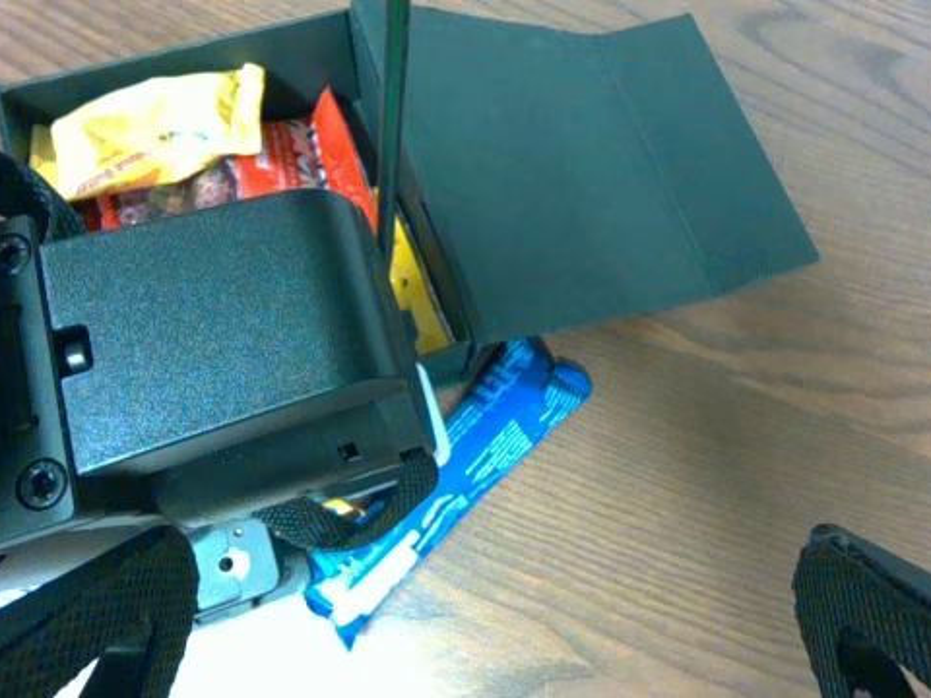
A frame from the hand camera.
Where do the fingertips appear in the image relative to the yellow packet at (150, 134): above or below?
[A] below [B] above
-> [A] below
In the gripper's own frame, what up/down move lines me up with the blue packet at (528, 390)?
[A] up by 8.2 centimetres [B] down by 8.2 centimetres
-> [B] down by 8.2 centimetres
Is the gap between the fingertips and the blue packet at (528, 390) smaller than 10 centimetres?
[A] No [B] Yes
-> [A] No
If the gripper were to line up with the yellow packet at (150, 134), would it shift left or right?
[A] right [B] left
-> [B] left
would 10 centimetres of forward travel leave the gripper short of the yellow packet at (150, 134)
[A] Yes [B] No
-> [A] Yes
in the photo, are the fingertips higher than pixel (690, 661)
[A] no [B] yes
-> [B] yes
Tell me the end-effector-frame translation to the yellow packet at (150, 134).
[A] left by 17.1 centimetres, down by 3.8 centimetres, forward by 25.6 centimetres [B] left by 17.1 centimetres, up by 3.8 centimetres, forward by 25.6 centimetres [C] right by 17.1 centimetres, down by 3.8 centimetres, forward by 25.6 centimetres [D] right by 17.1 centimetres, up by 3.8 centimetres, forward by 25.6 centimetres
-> [B] left by 17.1 centimetres, up by 3.8 centimetres, forward by 25.6 centimetres
